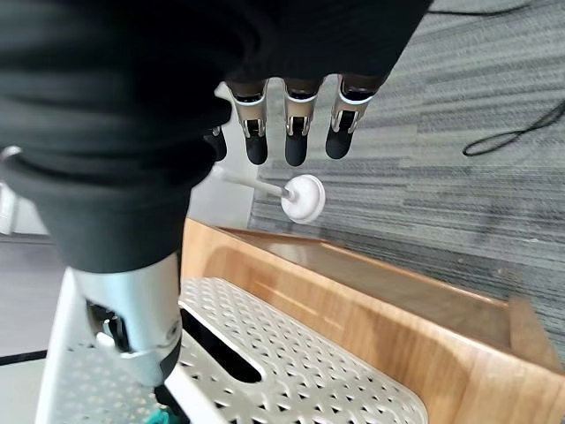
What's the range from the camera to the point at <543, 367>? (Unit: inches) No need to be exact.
5 in.
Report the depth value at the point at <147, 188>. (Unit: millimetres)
Maybe 64 mm.
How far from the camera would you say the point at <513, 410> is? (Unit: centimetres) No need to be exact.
Depth: 12 cm.
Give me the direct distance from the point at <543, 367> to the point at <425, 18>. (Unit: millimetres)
Roughly 735 mm in a straight line.
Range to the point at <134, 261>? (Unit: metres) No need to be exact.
Close to 0.06 m.
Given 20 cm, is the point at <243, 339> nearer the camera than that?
Yes
